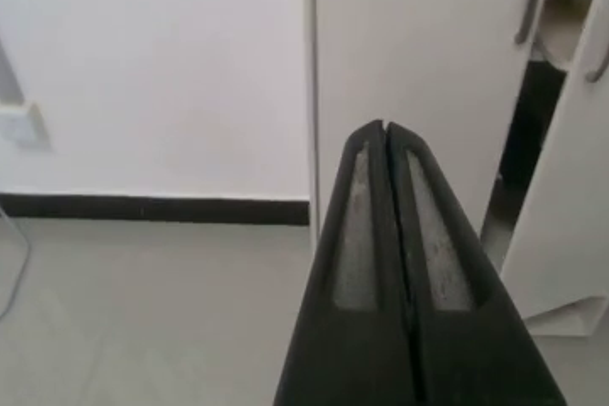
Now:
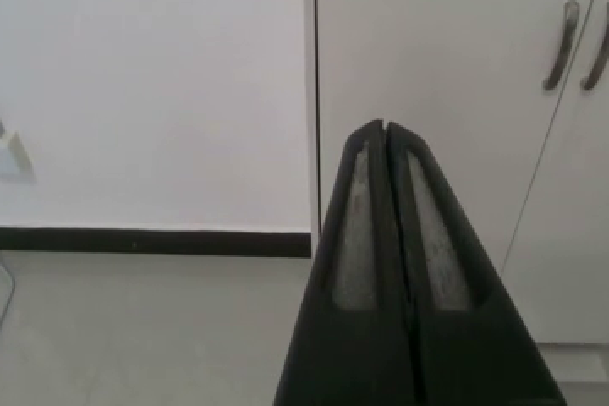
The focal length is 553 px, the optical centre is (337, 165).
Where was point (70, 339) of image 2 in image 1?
[83, 296]
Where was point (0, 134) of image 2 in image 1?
[20, 102]
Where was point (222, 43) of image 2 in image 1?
[228, 16]
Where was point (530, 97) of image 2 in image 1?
[503, 52]
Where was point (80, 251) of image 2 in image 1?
[92, 218]
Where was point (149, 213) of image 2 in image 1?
[158, 182]
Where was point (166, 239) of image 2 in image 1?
[173, 207]
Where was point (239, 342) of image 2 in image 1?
[241, 300]
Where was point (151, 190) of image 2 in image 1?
[160, 158]
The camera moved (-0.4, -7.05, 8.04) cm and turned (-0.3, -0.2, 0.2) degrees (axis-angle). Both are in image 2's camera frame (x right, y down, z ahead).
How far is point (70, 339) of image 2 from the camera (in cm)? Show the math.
In image 1: (83, 296)
Lens distortion: small
With the camera's turn undone = (83, 296) rotated by (0.3, 0.2, -0.2) degrees = (86, 294)
Disparity in y = 294 − 339 = -45 px
Pixels from centre = 294 − 165 = 129 px
Depth = (focal length × move down − pixels from centre × move ahead) ÷ disparity = (553 × (-7.05) − 129 × 8.04) ÷ (-45) = (-3898.65 − 1037.16) ÷ (-45) = -4935.81 ÷ (-45) = 109.7 cm
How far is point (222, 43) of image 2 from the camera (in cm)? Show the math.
In image 1: (228, 16)
Lens distortion: small
With the camera's turn undone = (228, 16) rotated by (0.3, 0.2, -0.2) degrees = (229, 13)
Disparity in y = 13 − 43 = -30 px
Pixels from centre = 13 − 165 = -152 px
Depth = (focal length × move down − pixels from centre × move ahead) ÷ disparity = (553 × (-7.05) − (-152) × 8.04) ÷ (-30) = (-3898.65 − (-1222.08)) ÷ (-30) = -2676.57 ÷ (-30) = 89.2 cm
